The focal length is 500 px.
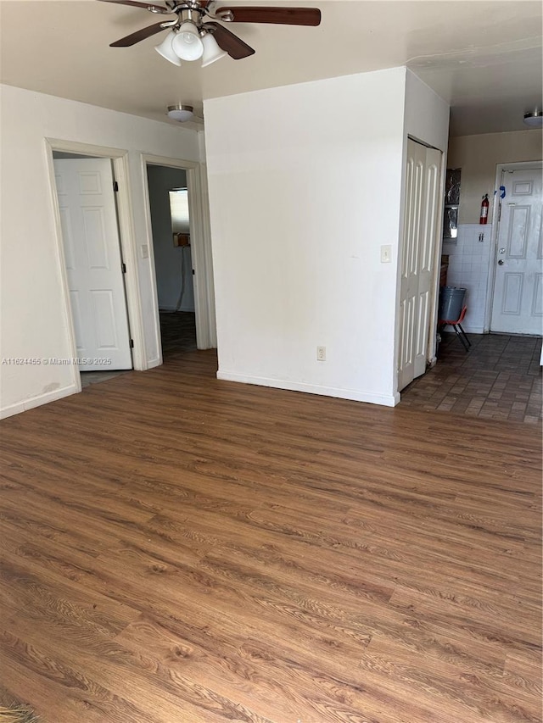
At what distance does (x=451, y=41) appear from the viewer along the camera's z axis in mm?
2938

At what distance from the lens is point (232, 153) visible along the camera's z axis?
14.1ft

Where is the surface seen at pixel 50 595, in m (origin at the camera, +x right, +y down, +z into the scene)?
(-0.90, 0.95, 2.02)

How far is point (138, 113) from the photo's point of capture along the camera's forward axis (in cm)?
468

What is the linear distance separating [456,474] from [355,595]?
1215mm

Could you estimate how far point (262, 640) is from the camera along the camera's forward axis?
1778 mm

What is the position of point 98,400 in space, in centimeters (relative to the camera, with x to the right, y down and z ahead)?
(-150, 34, 434)

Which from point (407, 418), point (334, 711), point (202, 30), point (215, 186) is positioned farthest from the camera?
point (215, 186)

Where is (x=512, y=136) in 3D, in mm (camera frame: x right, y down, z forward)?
(2868, -2682, 5922)

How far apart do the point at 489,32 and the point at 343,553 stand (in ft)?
9.60

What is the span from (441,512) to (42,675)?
1872 mm

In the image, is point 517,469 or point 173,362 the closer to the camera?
point 517,469

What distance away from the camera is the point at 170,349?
6113 millimetres

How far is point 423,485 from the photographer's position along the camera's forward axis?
9.18 feet

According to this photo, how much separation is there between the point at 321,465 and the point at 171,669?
1564 millimetres

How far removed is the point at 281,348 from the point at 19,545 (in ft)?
8.73

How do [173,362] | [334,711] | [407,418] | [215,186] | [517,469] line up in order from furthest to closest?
[173,362], [215,186], [407,418], [517,469], [334,711]

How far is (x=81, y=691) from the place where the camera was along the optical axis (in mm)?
1599

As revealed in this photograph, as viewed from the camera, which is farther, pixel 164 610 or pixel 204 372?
pixel 204 372

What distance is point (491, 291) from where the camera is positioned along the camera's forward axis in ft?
21.0

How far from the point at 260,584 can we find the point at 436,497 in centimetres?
113

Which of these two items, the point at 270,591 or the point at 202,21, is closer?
the point at 270,591

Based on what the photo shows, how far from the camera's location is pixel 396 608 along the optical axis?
1908mm
